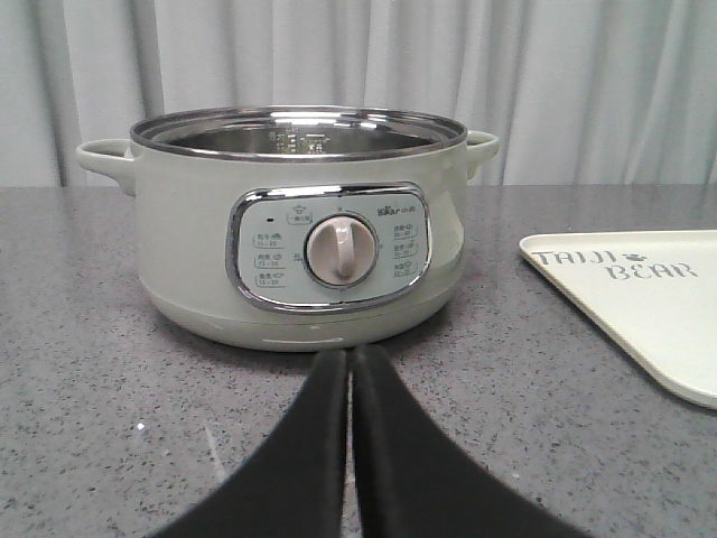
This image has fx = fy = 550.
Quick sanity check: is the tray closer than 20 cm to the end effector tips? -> no
